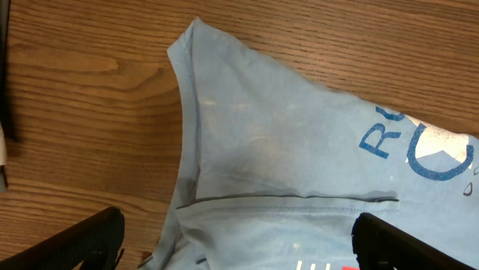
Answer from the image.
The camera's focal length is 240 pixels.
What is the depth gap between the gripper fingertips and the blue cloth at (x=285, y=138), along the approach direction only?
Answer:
4.8 in
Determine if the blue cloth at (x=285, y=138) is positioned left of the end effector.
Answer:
Nope
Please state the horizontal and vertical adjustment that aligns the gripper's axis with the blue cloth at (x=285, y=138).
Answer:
Right: 1.6 in and down: 1.0 in
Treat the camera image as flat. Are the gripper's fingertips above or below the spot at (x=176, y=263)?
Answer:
Above
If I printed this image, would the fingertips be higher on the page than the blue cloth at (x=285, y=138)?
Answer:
Nope
